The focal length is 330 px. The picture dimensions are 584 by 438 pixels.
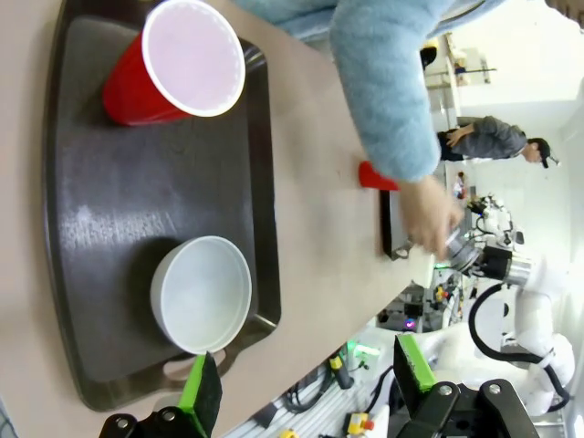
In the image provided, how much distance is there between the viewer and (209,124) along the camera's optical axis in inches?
14.50

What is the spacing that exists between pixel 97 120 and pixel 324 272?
0.456 meters

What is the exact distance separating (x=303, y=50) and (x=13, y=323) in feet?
1.941

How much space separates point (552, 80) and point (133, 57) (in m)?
4.680

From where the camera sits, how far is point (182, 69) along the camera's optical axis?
10.25 inches

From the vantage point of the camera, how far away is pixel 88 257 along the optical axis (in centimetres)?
24.9

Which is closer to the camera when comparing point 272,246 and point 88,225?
point 88,225

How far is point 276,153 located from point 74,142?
0.981 feet

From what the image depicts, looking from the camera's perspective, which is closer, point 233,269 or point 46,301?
point 46,301

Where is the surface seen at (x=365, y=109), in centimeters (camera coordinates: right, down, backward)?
(9.5, -14.9, -40.4)

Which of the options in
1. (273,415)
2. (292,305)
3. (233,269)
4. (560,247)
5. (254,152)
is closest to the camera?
(233,269)

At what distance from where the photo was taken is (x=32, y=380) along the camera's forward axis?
0.192 metres

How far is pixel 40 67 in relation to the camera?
20.0 cm

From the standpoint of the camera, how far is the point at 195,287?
34.0 cm

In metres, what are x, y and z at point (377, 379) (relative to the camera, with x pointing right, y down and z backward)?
(0.319, 0.579, -1.118)

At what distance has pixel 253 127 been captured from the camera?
0.426 m

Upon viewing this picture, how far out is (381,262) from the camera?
33.91 inches

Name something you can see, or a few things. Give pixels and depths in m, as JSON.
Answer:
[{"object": "red cup", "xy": [178, 60], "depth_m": 0.255}]
